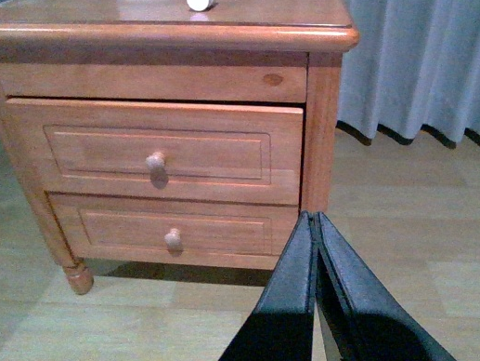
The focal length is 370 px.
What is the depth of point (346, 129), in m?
1.223
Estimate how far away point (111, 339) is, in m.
0.626
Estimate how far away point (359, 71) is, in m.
1.056
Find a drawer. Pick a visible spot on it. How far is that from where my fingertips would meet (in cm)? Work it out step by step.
Where the fingertips would meet: at (308, 225), depth: about 10.0 cm
Drawer: at (220, 152), depth: about 48.7 cm
Forward = object depth - fingertip depth = 48.7 - 10.0 = 38.7 cm
Right of the fingertips: about -8.6 cm
Down from the fingertips: about -0.9 cm
Straight-line distance = sqrt(forward^2 + right^2 + down^2) = sqrt(38.7^2 + (-8.6)^2 + (-0.9)^2) = 39.7 cm
